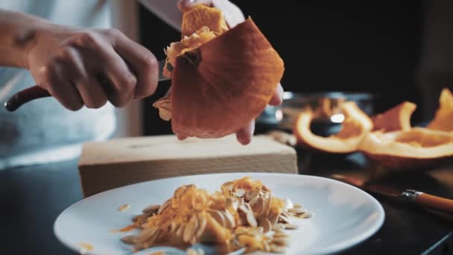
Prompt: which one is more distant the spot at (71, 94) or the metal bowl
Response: the metal bowl

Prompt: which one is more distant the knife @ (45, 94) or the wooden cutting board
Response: the wooden cutting board

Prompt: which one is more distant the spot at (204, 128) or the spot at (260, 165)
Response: the spot at (260, 165)

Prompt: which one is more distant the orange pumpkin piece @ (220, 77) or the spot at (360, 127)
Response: the spot at (360, 127)

